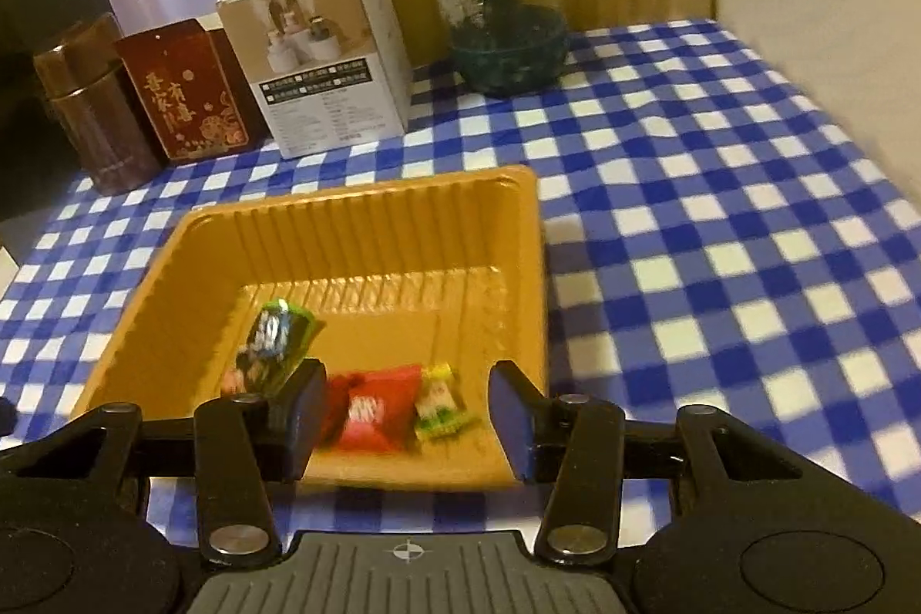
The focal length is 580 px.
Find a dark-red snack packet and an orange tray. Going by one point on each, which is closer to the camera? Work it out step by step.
Dark-red snack packet: pixel (380, 399), depth ≈ 30.7 cm
Orange tray: pixel (415, 271), depth ≈ 41.3 cm
Comparison: 30.7 < 41.3
Closer: dark-red snack packet
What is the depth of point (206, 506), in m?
0.063
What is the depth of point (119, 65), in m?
0.564
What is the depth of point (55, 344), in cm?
44.3
